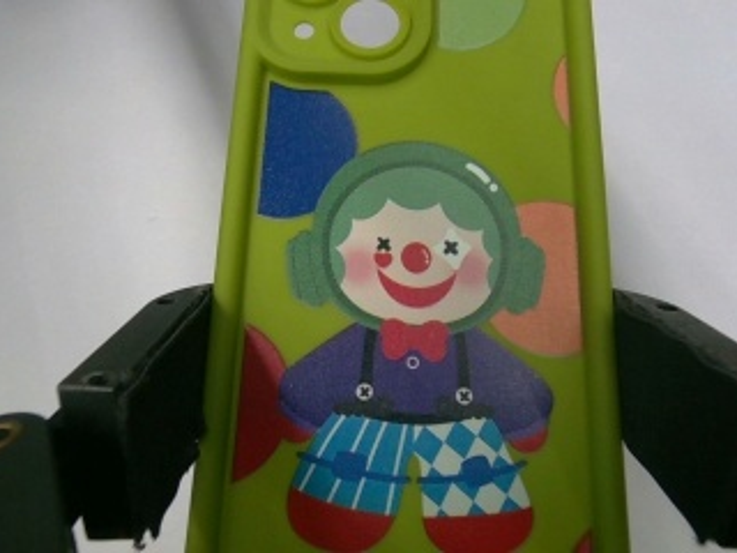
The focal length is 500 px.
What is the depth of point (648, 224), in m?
0.19
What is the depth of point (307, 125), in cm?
9.2
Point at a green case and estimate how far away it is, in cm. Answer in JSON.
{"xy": [413, 402], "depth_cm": 8.1}
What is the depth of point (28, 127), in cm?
20.7
